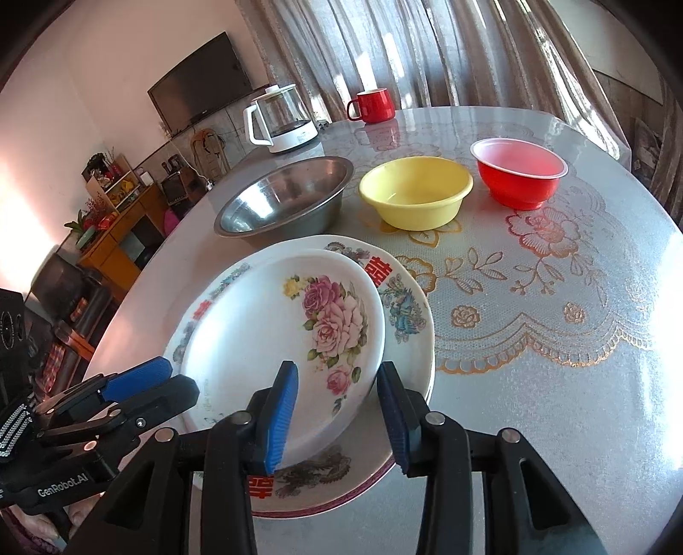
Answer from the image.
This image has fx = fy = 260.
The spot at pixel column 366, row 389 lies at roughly 11.3 cm from the camera.
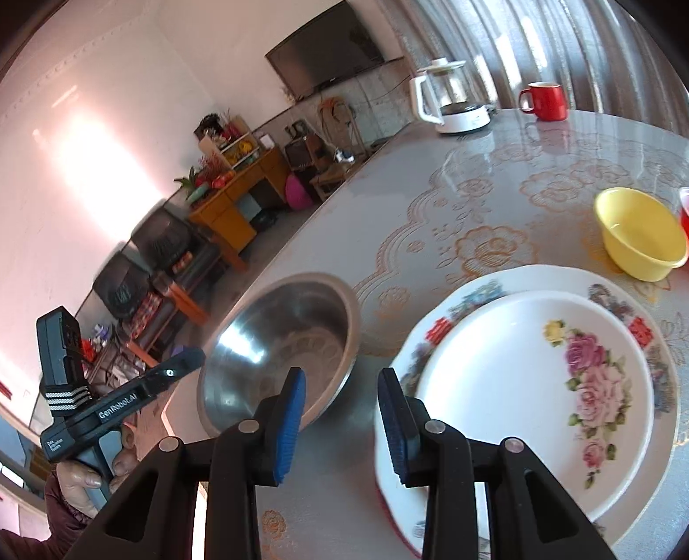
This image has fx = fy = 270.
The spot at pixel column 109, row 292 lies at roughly 184.2 cm from the camera.
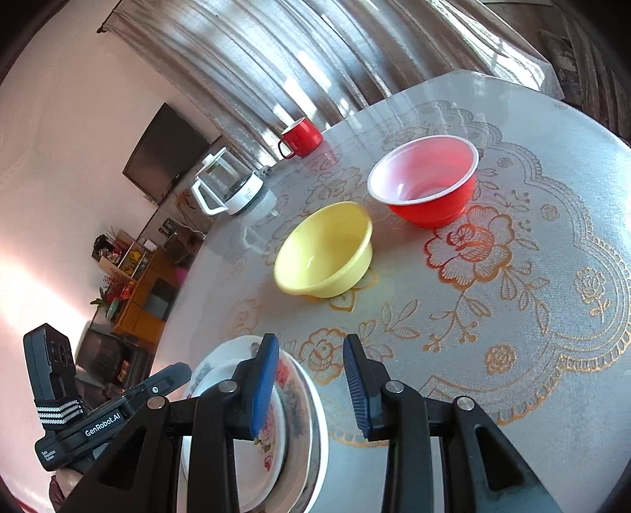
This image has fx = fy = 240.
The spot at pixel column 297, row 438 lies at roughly 13.1 cm from the camera.
